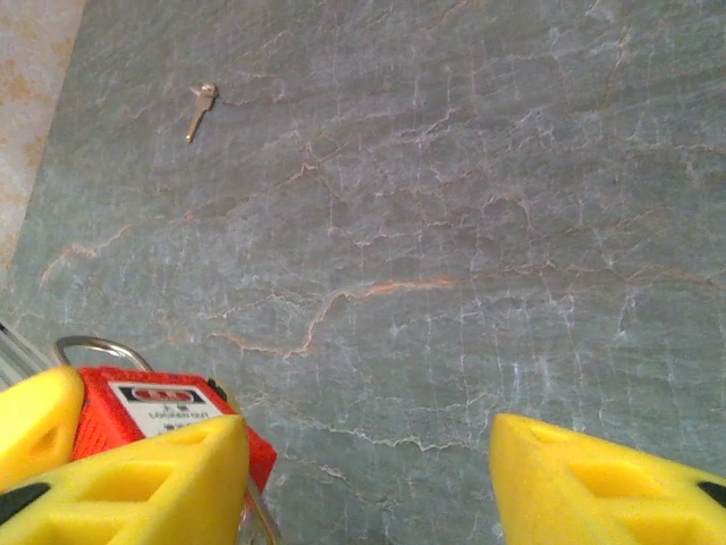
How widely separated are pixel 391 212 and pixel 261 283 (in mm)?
110

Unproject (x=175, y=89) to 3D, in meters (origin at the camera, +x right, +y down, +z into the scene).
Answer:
(-0.178, -0.166, 0.407)

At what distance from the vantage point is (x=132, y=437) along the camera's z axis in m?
0.10

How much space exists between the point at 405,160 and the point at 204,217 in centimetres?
18.0

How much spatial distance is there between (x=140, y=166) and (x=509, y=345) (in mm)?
376

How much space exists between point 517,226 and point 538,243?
0.53 inches

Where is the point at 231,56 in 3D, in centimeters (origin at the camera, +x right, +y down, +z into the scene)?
(-11.3, -17.8, 36.8)

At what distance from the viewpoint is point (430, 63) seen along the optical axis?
26.2 cm

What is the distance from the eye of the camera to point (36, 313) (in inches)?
19.27

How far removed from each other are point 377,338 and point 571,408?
4.13 inches

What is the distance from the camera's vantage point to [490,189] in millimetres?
230

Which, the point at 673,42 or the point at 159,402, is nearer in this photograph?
the point at 159,402

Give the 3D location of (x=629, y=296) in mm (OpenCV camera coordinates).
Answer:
(113, 12, 190)

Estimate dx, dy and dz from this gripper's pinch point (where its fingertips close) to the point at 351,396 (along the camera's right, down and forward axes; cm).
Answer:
(-1.0, 3.9, 16.3)

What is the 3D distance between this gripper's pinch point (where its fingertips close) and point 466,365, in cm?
14.0

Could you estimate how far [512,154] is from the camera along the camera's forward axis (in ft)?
0.74

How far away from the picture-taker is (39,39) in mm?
579

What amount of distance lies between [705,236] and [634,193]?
32 millimetres

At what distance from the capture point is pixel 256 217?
0.32 metres

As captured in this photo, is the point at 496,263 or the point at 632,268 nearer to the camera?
the point at 632,268

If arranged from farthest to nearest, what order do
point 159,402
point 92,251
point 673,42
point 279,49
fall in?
point 92,251, point 279,49, point 673,42, point 159,402

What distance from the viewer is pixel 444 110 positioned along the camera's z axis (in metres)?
0.25

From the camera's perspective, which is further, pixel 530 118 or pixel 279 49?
pixel 279 49

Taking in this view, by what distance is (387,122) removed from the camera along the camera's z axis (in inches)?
10.72

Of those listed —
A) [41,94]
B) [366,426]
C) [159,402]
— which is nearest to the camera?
[159,402]

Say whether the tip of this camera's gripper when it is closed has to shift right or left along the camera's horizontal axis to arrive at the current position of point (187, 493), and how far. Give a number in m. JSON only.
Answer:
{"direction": "left", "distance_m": 0.027}

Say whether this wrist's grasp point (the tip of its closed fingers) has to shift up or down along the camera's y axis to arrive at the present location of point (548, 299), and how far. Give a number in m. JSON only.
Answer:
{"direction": "up", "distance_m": 0.021}
